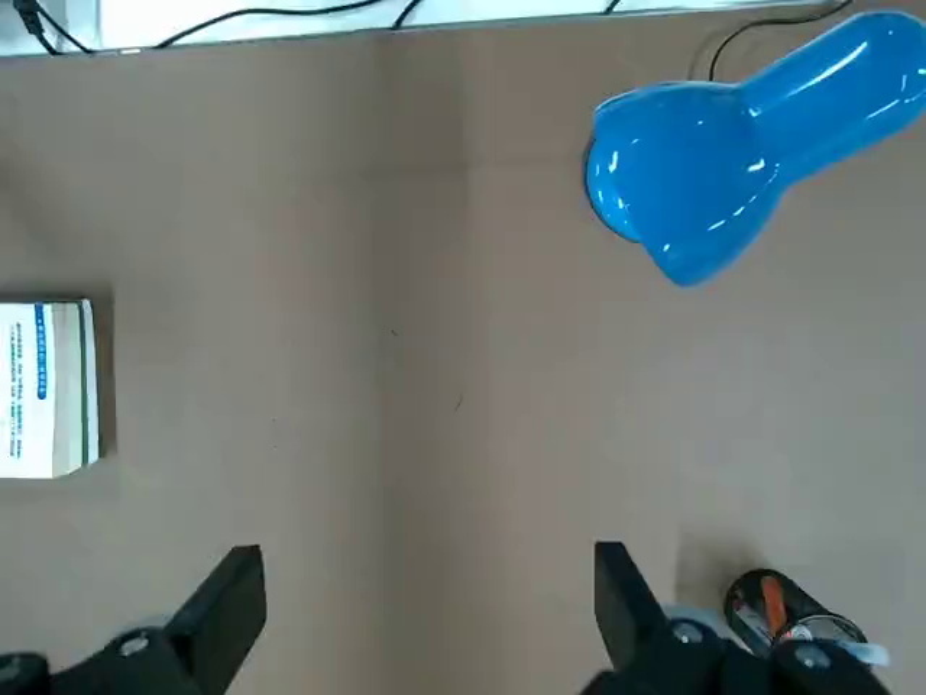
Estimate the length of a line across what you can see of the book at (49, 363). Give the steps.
True size ~ 16.7 cm
Opposite edges: (49, 301), (49, 477)
Size in the image = 477 - 301 = 176 px
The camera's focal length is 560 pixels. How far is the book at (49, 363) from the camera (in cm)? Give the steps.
Depth = focal length * true size / size in the image = 560 * 16.7 / 176 = 53.1 cm
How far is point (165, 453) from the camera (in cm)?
58.5
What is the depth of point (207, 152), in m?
0.568
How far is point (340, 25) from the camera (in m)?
0.560
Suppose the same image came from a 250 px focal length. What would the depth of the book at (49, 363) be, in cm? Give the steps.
Depth = focal length * true size / size in the image = 250 * 16.7 / 176 = 23.7 cm
